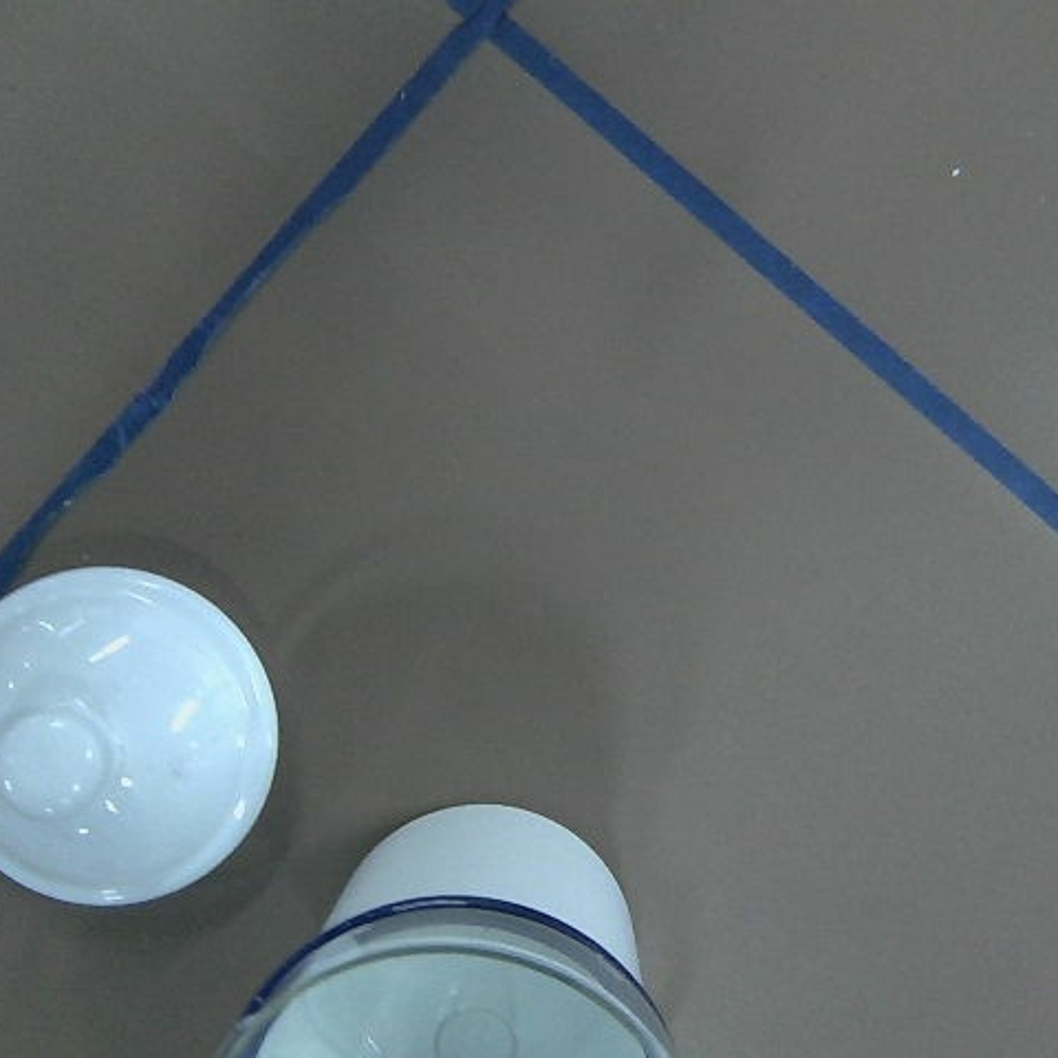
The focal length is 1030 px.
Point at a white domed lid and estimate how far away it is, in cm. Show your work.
Location: (106, 732)
Endpoints: (104, 569), (104, 902)
Size in the image = 902 - 569 = 333 px
Physical size ≈ 10.1 cm
Depth = focal length · physical size / size in the image = 1030 · 10.1 / 333 = 31.2 cm
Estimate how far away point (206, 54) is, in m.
0.324
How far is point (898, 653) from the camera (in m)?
0.333
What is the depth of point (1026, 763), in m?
0.335
